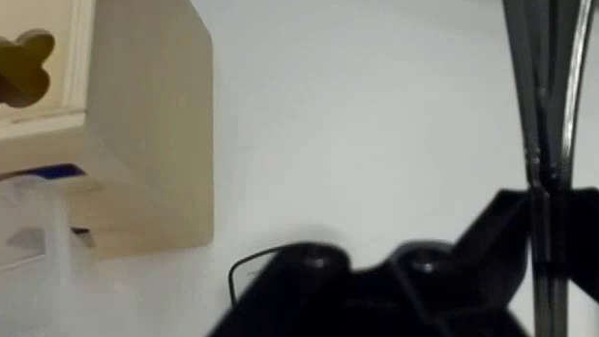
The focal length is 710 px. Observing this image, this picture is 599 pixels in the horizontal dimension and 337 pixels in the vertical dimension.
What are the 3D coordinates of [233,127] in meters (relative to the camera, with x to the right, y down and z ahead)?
(-0.038, -0.024, 0.430)

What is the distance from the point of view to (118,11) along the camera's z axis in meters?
0.333

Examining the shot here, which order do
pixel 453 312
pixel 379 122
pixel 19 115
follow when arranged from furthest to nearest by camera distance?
pixel 379 122
pixel 19 115
pixel 453 312

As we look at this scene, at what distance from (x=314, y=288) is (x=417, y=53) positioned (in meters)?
0.328

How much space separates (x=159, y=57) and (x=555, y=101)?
259 mm

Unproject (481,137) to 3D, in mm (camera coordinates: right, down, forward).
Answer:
(103, -17, 391)

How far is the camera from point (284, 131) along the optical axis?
1.381 feet

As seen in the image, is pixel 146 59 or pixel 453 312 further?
pixel 146 59

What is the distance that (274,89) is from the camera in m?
0.434

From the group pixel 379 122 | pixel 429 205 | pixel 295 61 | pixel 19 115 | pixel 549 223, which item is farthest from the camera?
pixel 295 61

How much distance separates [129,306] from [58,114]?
0.147 m

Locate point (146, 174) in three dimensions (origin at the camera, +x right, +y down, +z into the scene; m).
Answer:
(-0.067, 0.003, 0.335)

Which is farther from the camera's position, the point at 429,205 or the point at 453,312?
the point at 429,205

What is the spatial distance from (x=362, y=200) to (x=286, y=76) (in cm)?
9.6

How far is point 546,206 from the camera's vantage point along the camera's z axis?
0.500 feet

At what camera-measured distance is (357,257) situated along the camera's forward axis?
380 mm

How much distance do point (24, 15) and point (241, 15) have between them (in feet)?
0.534

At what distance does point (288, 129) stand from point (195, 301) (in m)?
0.109

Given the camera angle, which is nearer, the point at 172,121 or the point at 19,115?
the point at 19,115

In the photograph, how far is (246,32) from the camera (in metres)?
0.455

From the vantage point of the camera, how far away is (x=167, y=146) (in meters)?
0.365

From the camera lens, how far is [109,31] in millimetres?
321

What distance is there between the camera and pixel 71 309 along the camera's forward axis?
0.293 metres
